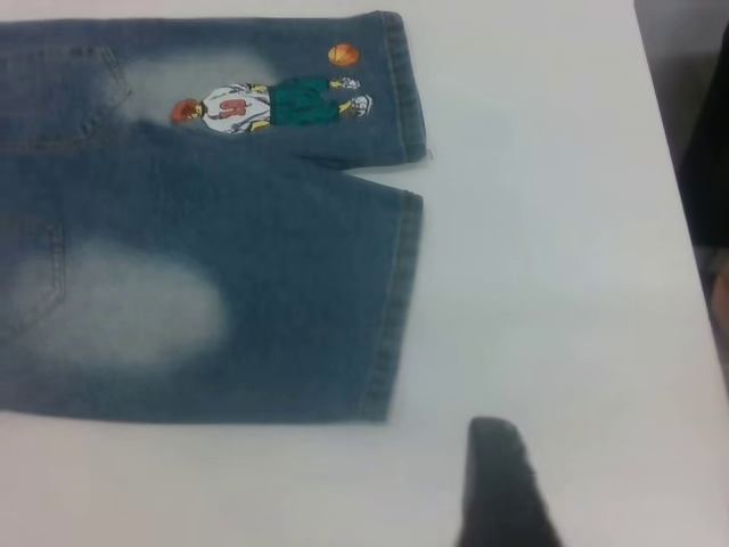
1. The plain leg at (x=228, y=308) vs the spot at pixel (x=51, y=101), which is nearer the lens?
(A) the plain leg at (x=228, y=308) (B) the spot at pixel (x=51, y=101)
(A)
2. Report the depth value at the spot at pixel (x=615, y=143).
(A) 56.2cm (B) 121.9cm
(A)
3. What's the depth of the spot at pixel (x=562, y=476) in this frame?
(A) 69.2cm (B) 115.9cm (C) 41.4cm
(C)
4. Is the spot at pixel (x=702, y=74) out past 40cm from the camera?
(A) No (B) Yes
(B)
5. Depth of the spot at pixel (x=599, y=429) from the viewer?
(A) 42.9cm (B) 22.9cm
(A)
